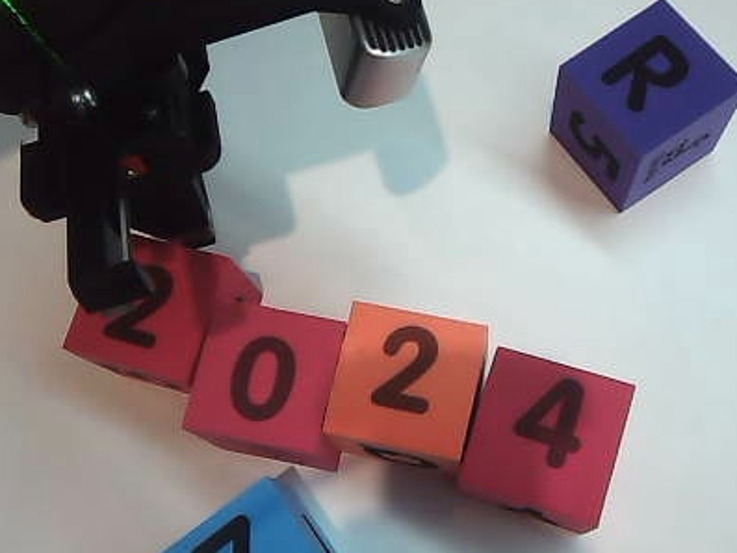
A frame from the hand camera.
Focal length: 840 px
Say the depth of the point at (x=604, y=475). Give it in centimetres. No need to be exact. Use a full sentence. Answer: The point at (x=604, y=475) is at a depth of 28 centimetres.
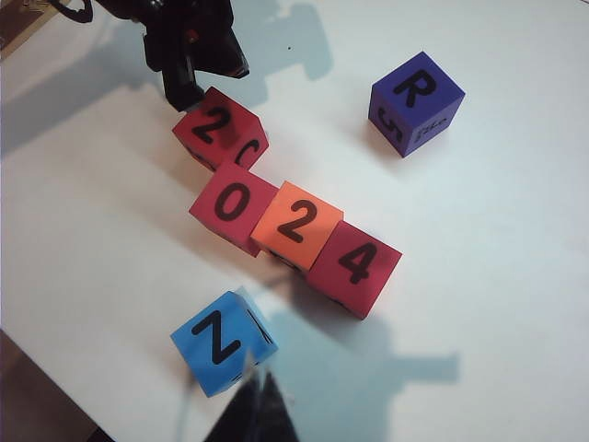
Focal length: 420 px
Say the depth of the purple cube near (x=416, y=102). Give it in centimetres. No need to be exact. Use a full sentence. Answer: The purple cube near (x=416, y=102) is at a depth of 32 centimetres.
